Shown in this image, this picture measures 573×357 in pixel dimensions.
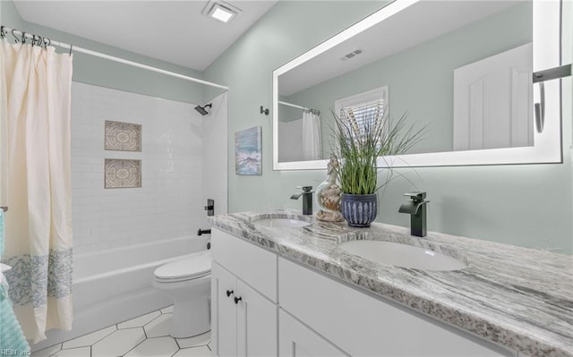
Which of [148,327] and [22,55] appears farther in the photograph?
[148,327]

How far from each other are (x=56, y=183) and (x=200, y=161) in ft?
5.03

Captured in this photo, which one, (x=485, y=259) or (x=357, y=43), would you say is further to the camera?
(x=357, y=43)

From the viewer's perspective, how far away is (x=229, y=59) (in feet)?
7.82

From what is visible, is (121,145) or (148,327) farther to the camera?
(121,145)

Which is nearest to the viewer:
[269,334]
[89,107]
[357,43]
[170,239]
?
[269,334]

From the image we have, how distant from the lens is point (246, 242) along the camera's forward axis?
1044 millimetres

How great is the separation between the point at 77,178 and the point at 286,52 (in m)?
2.23

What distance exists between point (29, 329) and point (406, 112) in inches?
96.2

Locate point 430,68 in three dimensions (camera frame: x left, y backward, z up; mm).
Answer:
(-576, -958, 441)

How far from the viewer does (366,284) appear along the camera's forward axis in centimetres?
55

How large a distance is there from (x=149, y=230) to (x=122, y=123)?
117 centimetres

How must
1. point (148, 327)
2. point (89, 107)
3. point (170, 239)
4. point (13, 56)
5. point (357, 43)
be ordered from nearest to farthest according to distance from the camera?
point (357, 43), point (13, 56), point (148, 327), point (89, 107), point (170, 239)

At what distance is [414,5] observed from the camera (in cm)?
100

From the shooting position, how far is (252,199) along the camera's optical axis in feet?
6.61

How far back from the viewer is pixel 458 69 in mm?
882

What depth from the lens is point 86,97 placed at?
228cm

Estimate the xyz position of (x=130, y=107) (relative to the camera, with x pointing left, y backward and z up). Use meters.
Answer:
(1.65, -2.53, 0.75)

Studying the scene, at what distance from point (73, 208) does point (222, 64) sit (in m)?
1.98

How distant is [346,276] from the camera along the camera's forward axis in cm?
59

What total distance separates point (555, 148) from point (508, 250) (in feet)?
1.08

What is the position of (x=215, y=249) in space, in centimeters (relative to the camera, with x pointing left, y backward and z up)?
(40, -133, -39)

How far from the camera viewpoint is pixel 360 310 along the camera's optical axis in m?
0.58
